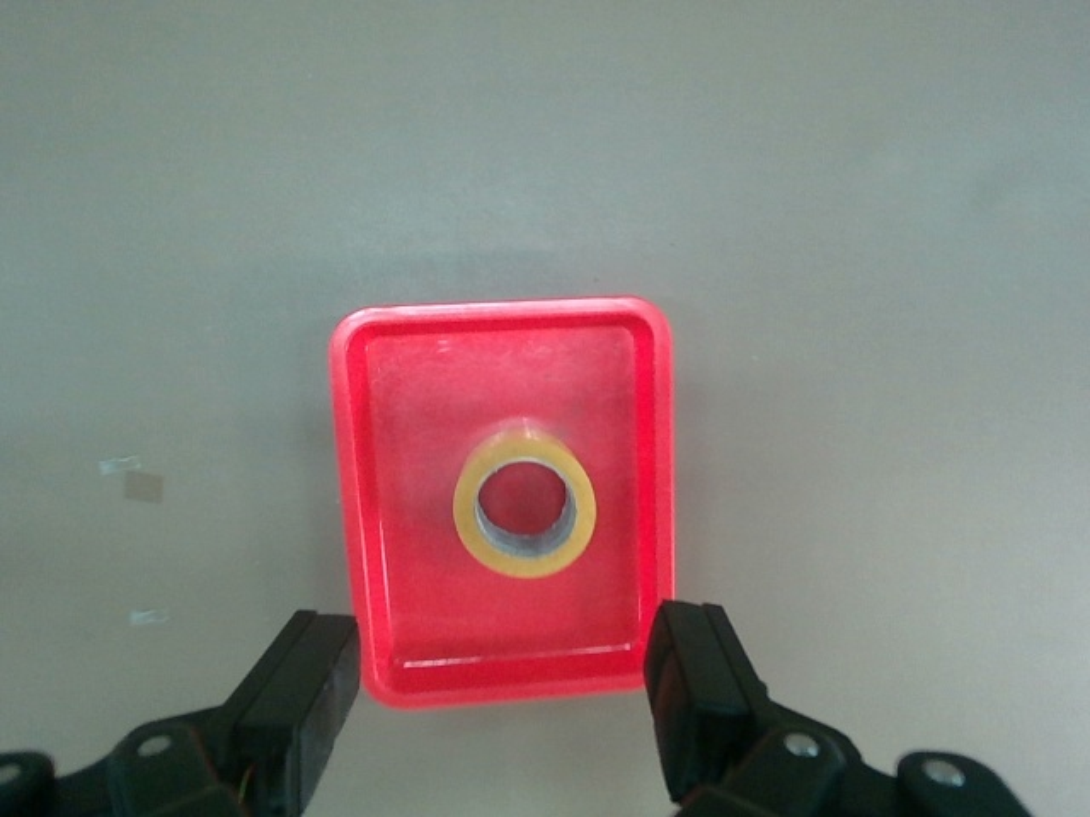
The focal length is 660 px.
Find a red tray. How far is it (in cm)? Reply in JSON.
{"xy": [516, 582], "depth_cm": 57.1}
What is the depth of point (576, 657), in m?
0.579
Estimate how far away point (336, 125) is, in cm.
49.9
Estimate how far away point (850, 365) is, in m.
0.563
